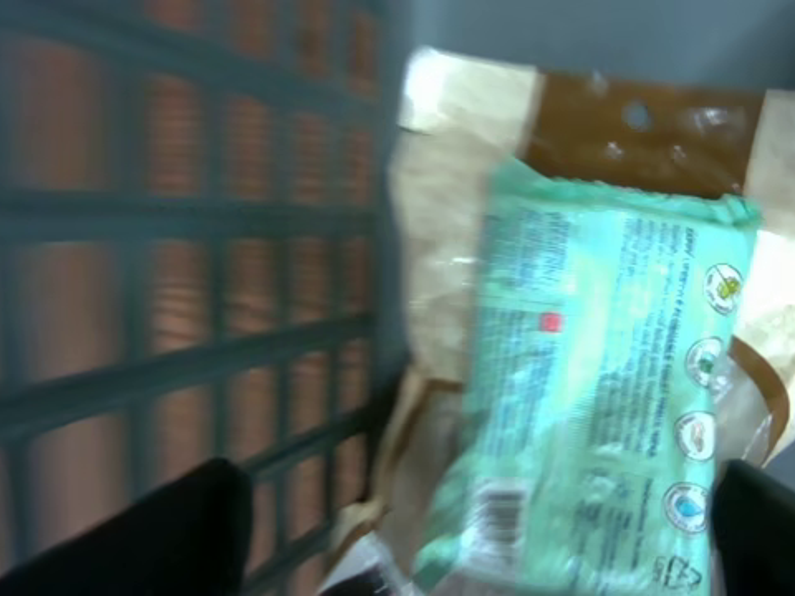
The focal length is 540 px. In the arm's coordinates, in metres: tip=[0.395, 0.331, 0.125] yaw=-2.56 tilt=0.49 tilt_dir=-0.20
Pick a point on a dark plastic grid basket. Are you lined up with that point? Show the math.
Dark plastic grid basket: pixel (166, 328)
Spot straight below the gripper: (533, 399)
Offset right in the image ≈ -0.078 m
Offset up in the image ≈ 0.022 m
Image right, in the arm's axes = (cos(yaw), sin(yaw)) = (cos(-2.56), sin(-2.56)) = (-0.836, -0.549)
Image up, in the arm's axes = (-sin(yaw), cos(yaw)) = (0.549, -0.836)
Move = offset right * image right + offset up * image up = -0.078 * (-0.836, -0.549) + 0.022 * (0.549, -0.836) = (0.077, 0.024) m
Target = tip + move = (0.395, 0.331) + (0.077, 0.024) = (0.472, 0.355) m
Distance to move = sqrt(0.077^2 + 0.024^2) = 0.081 m
Lined up (within 0.02 m)? 0.081 >= 0.02, so no
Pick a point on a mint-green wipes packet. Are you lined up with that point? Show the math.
Mint-green wipes packet: pixel (570, 507)
Spot straight below the gripper: (533, 399)
Offset right in the image ≈ 0.012 m
Offset up in the image ≈ -0.027 m
Image right, in the arm's axes = (cos(yaw), sin(yaw)) = (cos(-2.56), sin(-2.56)) = (-0.836, -0.549)
Image up, in the arm's axes = (-sin(yaw), cos(yaw)) = (0.549, -0.836)
Move = offset right * image right + offset up * image up = 0.012 * (-0.836, -0.549) + (-0.027) * (0.549, -0.836) = (-0.025, 0.016) m
Target = tip + move = (0.395, 0.331) + (-0.025, 0.016) = (0.370, 0.347) m
Distance to move = sqrt((-0.025)^2 + 0.016^2) = 0.030 m
Lined up (within 0.02 m)? 0.030 >= 0.02, so no
